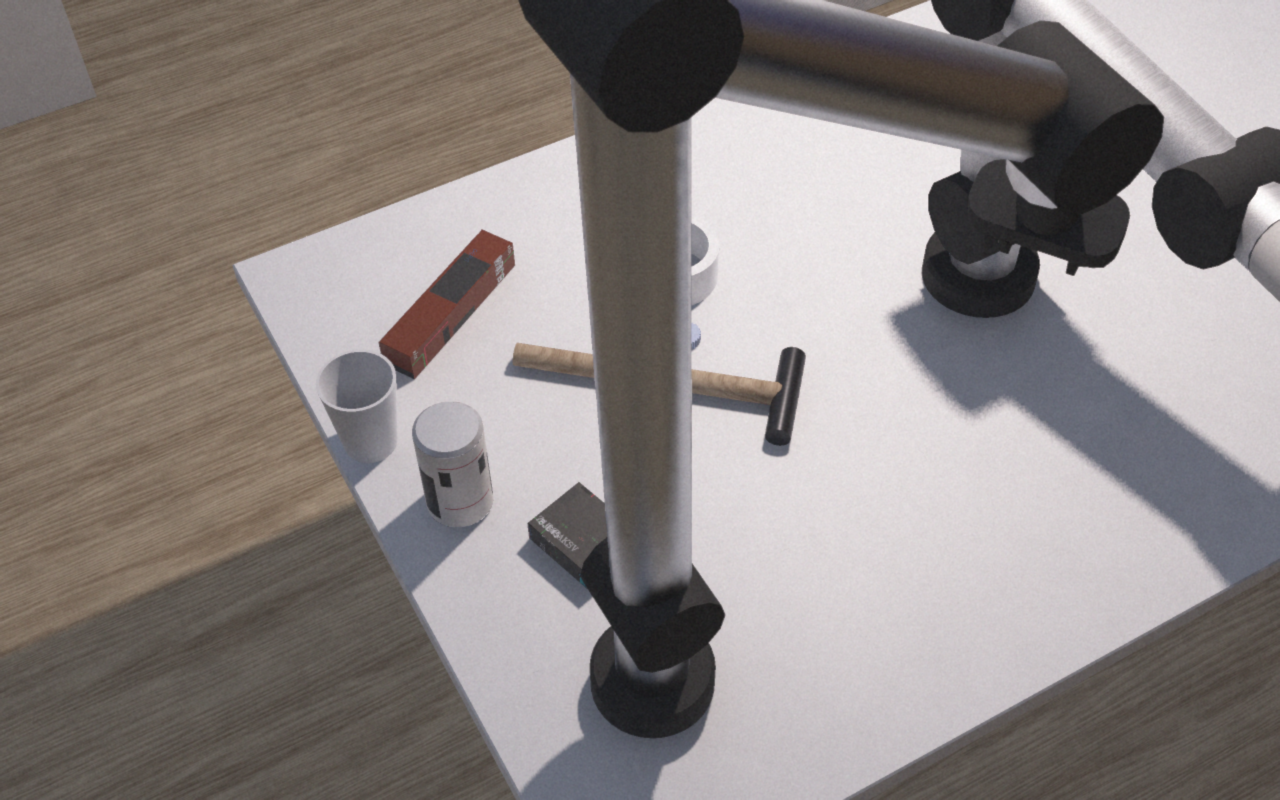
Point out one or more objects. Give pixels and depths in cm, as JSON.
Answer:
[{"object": "can", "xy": [453, 463], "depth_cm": 143.0}]

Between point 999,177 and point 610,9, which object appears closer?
point 610,9

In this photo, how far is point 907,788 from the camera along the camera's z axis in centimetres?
205.3

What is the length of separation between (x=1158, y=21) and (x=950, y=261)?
1.822 feet

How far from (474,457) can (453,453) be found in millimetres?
26

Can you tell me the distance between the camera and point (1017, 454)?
156.4cm

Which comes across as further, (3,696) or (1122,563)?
(3,696)

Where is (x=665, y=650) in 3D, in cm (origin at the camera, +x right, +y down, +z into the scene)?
(2.1, 20.3, 126.7)

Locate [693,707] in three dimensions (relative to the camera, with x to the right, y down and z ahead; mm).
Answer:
(47, 268, 1358)

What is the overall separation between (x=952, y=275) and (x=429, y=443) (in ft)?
1.985

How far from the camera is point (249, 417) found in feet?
8.030

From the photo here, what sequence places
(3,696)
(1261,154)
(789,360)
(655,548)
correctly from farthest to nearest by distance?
(3,696), (789,360), (1261,154), (655,548)

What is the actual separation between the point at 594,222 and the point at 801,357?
73.2 cm

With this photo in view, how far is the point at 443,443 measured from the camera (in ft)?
4.683

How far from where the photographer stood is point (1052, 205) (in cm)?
105.3

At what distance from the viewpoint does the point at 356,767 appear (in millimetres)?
2079

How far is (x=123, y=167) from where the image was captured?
2.803 meters

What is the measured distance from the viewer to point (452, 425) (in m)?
1.440
